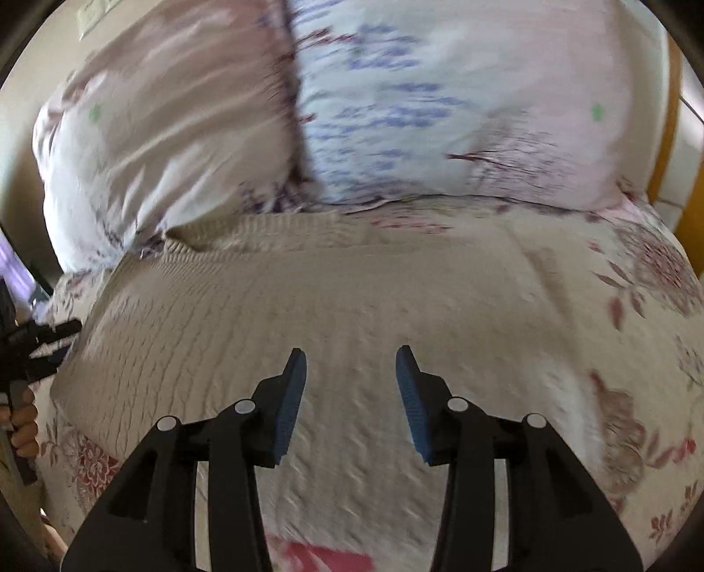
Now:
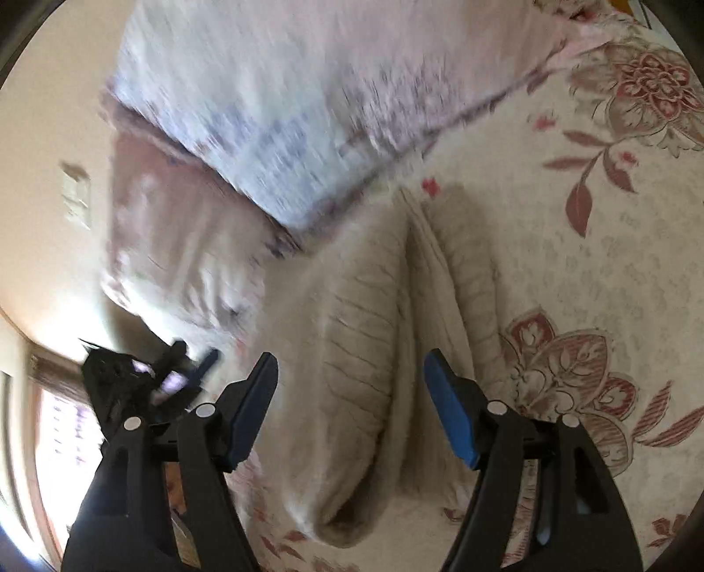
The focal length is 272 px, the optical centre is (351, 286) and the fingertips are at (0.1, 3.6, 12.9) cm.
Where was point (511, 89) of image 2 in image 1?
[576, 211]
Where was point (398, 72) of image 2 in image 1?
[546, 144]
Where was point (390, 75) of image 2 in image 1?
[540, 141]
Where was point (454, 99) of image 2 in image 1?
[549, 191]
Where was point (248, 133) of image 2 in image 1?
[398, 66]
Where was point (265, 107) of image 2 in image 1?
[441, 67]
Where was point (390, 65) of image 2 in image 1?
[546, 135]
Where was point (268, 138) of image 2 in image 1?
[410, 88]
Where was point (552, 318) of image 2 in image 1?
[603, 377]
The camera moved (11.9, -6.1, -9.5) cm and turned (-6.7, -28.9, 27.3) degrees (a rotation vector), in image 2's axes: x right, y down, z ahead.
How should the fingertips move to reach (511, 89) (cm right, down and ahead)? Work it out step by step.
Same point in image 1: (576, 211)
Lens distortion: too large to triangulate
Depth ≈ 16.4 cm
Right of the camera ≈ 14.4 cm
Down from the camera ≈ -17.7 cm
From the fingertips = (right, down, depth) − fingertips = (14.4, -17.7, 16.4) − (0.1, 3.6, 12.9) = (14.3, -21.3, 3.5) cm
Would closing now pinch that exact spot? no
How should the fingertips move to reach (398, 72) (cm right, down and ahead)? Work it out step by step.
Same point in image 1: (546, 144)
Lens distortion: too large to triangulate
Depth ≈ 16.4 cm
Right of the camera ≈ 3.7 cm
Down from the camera ≈ -17.1 cm
From the fingertips = (right, down, depth) − fingertips = (3.7, -17.1, 16.4) − (0.1, 3.6, 12.9) = (3.6, -20.7, 3.5) cm
Would closing now pinch that exact spot? no
